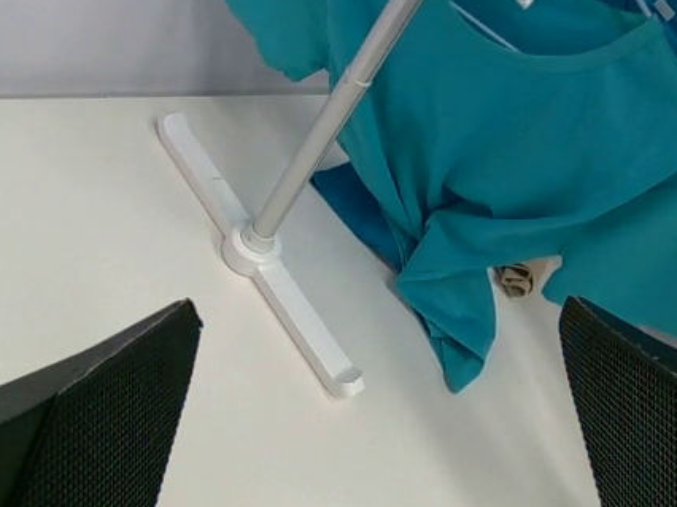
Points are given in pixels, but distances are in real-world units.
**Straight-line distance, the spot at pixel 309,367 to the spot at pixel 452,313? No need to be exact. Write numbers in words.**
Eighteen centimetres

**Which is further off, the spot at pixel 396,469 or the spot at pixel 452,313?**
The spot at pixel 452,313

**Is the spot at pixel 69,496 nearer to the camera than the spot at pixel 154,85, or the other way round?**
The spot at pixel 69,496

